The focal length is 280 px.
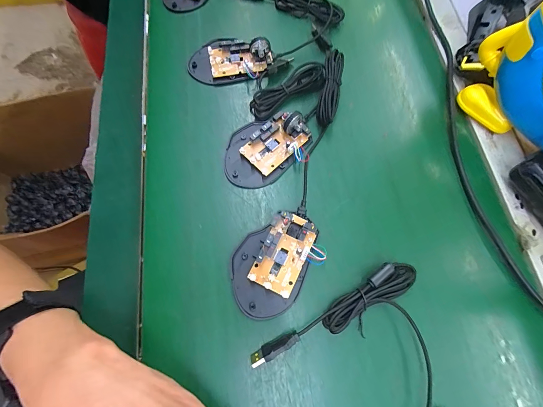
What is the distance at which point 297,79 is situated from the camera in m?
0.339

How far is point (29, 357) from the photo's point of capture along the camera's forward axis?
19.4cm

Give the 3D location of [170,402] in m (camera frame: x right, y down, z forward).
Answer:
(-0.071, 0.140, 0.193)

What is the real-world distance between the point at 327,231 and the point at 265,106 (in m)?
0.166

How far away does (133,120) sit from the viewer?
1.052 ft

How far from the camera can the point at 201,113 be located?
33.6 cm

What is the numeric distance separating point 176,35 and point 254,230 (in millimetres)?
293

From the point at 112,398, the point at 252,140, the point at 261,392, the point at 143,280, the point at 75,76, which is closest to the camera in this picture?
the point at 112,398

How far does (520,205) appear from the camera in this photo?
1.026ft

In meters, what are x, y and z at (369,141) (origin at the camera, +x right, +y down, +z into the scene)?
(0.120, -0.076, 0.339)

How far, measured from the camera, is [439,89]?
0.363 m

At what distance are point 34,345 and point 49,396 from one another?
0.042 metres

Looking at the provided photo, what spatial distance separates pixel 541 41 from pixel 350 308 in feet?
1.019

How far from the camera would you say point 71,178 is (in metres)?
1.068

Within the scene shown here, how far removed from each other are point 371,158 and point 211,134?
194mm

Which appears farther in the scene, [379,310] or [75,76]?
[75,76]

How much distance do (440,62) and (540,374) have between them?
373 mm

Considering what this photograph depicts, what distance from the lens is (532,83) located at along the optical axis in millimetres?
287

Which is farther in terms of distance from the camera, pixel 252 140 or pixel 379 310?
pixel 252 140

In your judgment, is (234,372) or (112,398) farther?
(234,372)

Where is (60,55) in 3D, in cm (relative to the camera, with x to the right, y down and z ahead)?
(-104.9, -73.5, 136.6)

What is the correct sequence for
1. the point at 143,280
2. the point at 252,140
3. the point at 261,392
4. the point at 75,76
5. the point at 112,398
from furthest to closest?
the point at 75,76 > the point at 252,140 > the point at 143,280 > the point at 261,392 > the point at 112,398

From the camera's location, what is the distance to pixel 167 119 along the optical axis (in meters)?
0.344
